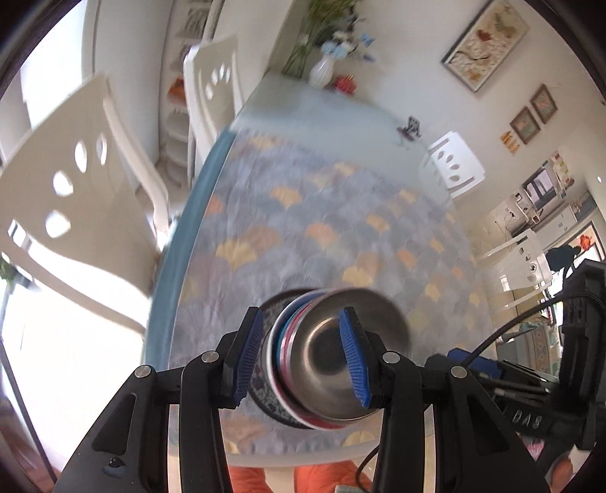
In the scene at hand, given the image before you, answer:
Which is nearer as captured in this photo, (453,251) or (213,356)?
(213,356)

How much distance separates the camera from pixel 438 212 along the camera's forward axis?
1.936 ft

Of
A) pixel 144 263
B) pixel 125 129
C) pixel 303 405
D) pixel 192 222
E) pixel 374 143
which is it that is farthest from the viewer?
pixel 374 143

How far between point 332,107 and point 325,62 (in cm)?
24.6

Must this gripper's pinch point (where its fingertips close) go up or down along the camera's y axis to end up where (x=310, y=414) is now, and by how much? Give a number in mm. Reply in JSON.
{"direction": "down", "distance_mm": 95}

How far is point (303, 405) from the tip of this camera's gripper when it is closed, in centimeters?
8.6

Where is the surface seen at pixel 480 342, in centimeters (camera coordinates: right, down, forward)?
(44.1, 21.9, 41.0)

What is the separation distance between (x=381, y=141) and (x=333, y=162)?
352 mm

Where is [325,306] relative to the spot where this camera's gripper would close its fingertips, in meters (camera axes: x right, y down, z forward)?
(0.020, 0.008, 0.050)

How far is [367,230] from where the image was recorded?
431 mm

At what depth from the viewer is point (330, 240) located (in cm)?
38.3

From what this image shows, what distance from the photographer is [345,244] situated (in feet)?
1.285

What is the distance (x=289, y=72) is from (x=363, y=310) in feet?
3.253

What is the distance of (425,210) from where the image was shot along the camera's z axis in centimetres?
56.4

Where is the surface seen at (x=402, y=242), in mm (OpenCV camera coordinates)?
(215, -21, 455)

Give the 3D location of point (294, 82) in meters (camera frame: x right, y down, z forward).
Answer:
(-0.025, -0.681, 0.751)

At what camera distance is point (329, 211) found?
416 mm

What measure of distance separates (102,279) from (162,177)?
109.7 cm

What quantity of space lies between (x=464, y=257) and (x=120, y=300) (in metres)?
0.847

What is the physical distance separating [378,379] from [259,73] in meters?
0.975

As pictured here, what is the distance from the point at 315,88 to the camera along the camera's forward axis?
779 mm

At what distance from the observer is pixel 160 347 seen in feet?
0.705

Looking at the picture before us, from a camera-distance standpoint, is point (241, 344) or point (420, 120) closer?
point (241, 344)

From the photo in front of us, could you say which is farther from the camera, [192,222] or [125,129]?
[125,129]

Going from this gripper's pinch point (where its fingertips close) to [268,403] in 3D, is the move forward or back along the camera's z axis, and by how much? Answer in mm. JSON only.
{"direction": "forward", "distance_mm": 82}

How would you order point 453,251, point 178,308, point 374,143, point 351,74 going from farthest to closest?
point 351,74
point 374,143
point 453,251
point 178,308

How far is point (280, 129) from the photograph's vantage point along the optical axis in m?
0.518
